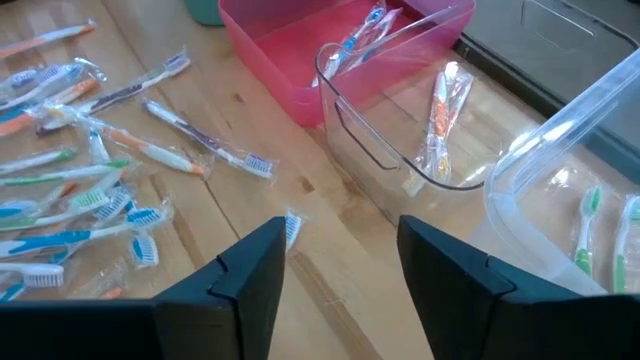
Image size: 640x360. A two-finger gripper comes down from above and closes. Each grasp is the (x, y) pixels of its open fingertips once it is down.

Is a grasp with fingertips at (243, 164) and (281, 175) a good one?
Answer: No

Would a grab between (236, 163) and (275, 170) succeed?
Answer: No

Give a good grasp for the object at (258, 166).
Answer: [[243, 181], [268, 153]]

